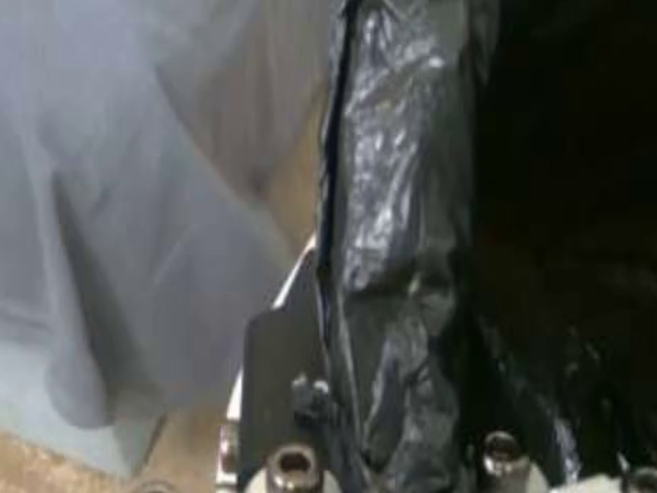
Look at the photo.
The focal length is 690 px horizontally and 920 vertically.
The distance from the camera to the spot at pixel (32, 296) is 12.9 inches.
The z-distance from the camera to the spot at pixel (429, 38) is 4.3 inches.
Measured from the camera, the spot at pixel (44, 254) is 11.9 inches away.
Between the spot at pixel (88, 192) and the spot at pixel (231, 94), the one closer to the camera is the spot at pixel (88, 192).
The straight-line distance between the spot at pixel (10, 53) and the spot at pixel (4, 149) is 1.2 inches.
Between the spot at pixel (32, 296) and the spot at pixel (231, 94), the distance is 5.0 inches.
Seen from the camera, the spot at pixel (4, 149) lies at a depth of 11.3 inches.
The actual distance between the spot at pixel (44, 254) and the spot at pixel (429, 38) is close to 9.5 inches.
